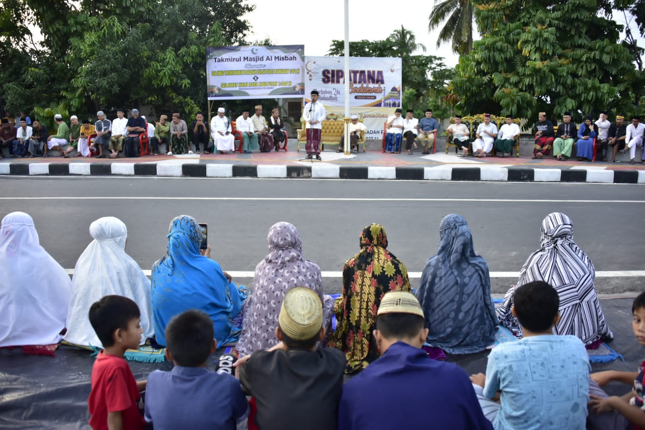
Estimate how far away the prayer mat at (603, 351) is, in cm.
388.3
